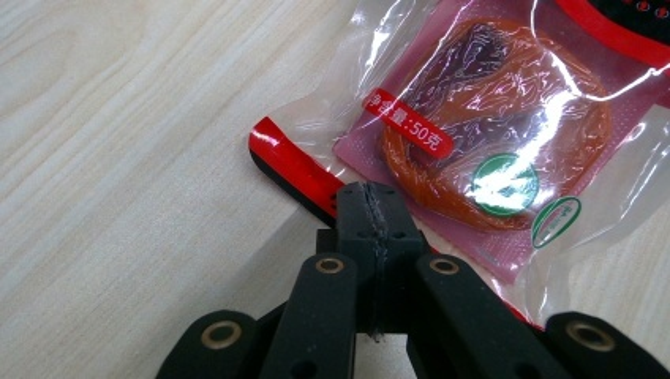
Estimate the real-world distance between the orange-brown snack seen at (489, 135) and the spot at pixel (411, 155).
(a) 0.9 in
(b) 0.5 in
a

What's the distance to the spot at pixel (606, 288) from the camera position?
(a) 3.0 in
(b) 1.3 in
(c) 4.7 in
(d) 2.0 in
c

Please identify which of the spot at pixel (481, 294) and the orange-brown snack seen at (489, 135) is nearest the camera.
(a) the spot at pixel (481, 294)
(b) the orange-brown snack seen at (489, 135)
a

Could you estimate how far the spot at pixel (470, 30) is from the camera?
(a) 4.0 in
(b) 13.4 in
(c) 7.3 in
a

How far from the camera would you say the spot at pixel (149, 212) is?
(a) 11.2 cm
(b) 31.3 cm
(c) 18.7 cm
a

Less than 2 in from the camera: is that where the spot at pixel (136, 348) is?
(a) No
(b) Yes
a

